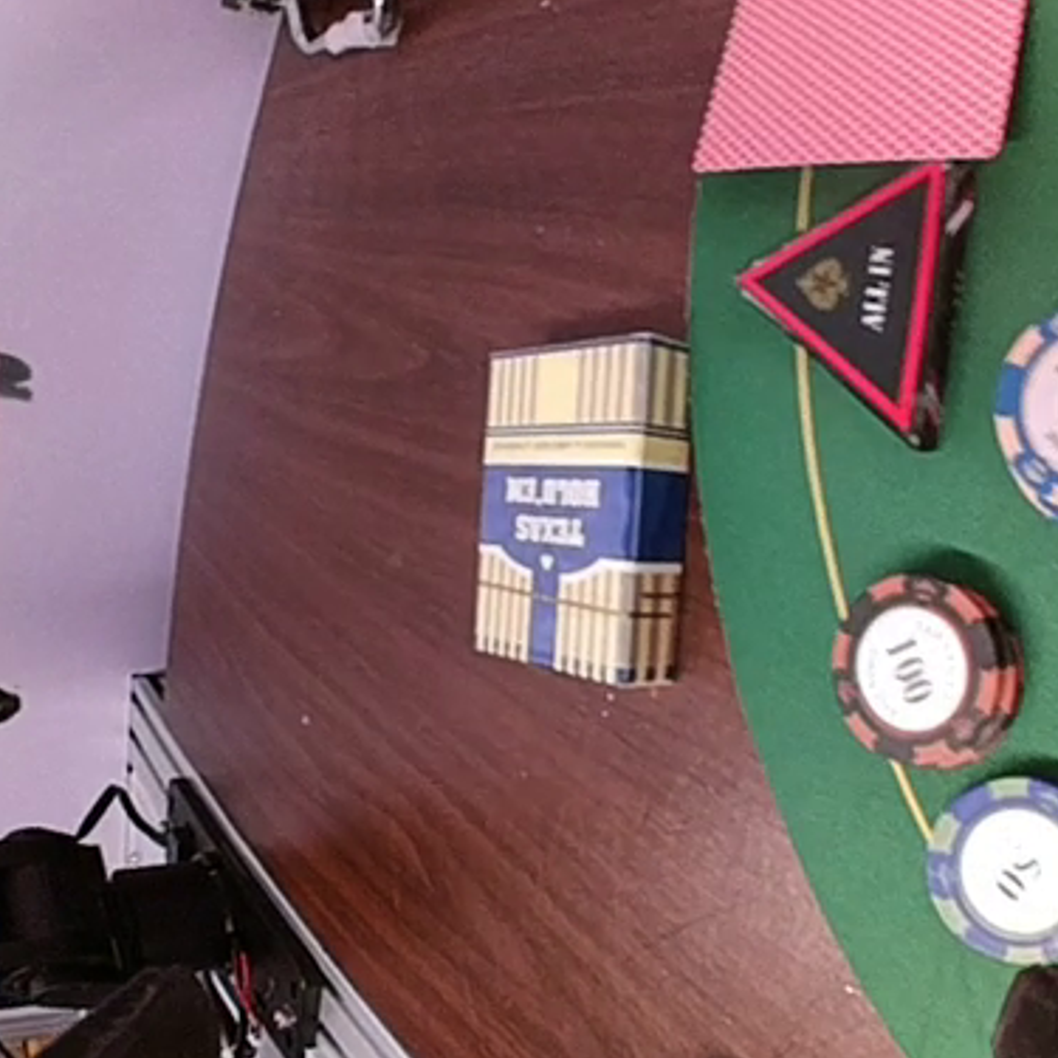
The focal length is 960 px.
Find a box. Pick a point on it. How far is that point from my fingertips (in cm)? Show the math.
Where the fingertips would meet: at (608, 1045), depth ≈ 9.2 cm
Box: at (588, 424), depth ≈ 25.5 cm
Forward = object depth - fingertip depth = 25.5 - 9.2 = 16.3 cm
Right of the fingertips ≈ -0.3 cm
Down from the fingertips ≈ -8.3 cm
Straight-line distance = √(forward² + right² + down²) = √(16.3² + (-0.3)² + (-8.3)²) = 18.3 cm
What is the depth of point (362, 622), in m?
0.381
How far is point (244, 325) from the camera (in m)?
0.492
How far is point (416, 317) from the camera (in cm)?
35.9
